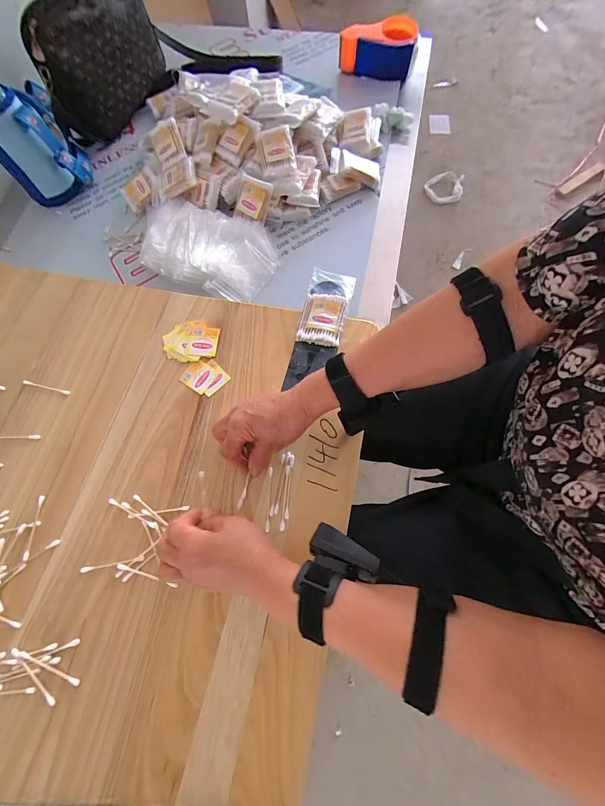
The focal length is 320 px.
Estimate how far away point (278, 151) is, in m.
0.535
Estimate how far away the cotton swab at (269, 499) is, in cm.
37.8
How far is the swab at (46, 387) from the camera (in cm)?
44.6
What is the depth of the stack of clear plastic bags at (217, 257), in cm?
55.0
